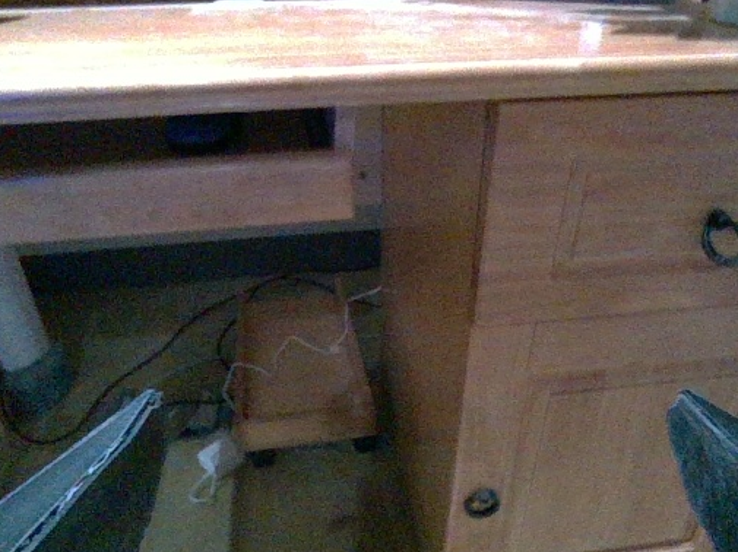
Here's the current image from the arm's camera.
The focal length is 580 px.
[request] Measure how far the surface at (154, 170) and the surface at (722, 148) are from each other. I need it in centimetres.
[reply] roughly 42.7 centimetres
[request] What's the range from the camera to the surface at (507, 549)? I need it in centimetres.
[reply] roughly 70.7 centimetres
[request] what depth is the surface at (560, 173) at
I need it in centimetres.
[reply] roughly 44.2 centimetres
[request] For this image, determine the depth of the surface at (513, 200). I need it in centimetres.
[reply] roughly 44.9 centimetres
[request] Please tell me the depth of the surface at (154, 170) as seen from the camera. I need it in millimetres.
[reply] roughly 399 millimetres
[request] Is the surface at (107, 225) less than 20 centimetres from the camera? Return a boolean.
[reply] false
